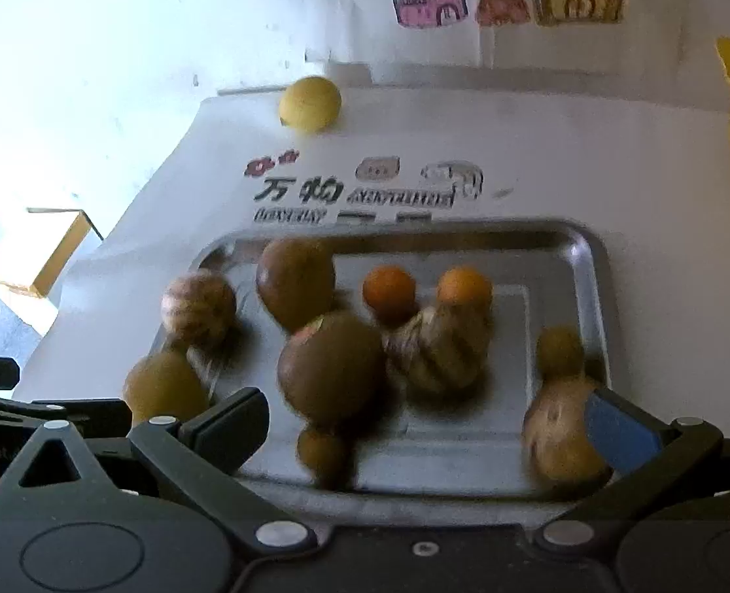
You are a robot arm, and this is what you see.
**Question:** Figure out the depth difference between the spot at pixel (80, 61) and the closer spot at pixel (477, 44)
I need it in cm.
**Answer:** 21.5 centimetres

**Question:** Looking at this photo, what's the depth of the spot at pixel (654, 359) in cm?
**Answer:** 24.8 centimetres

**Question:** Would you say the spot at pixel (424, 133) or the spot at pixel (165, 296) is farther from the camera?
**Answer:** the spot at pixel (424, 133)

